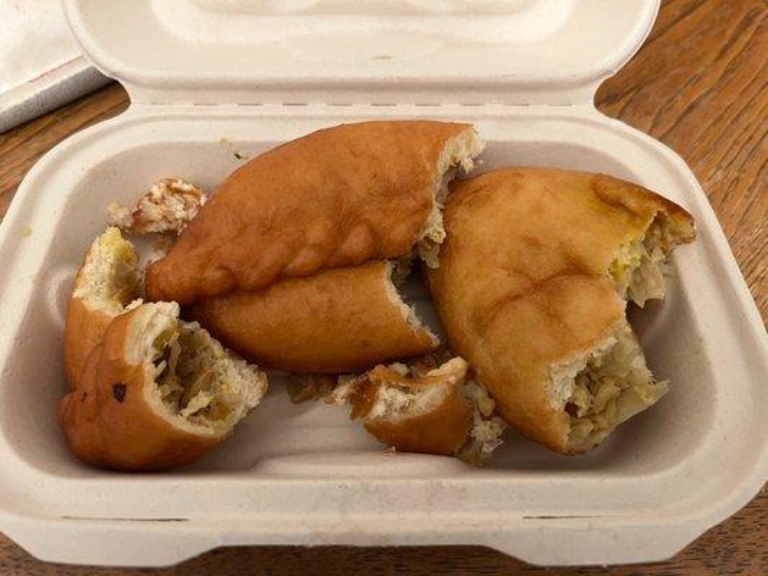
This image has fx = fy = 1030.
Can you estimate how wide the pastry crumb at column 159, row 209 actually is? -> About 0.015 m.
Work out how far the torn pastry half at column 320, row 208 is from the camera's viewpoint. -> About 0.283 m.
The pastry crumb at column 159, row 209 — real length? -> About 0.030 m.
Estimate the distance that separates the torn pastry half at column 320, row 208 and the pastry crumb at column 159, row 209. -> About 0.059 m.
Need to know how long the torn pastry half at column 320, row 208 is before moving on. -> About 0.099 m.
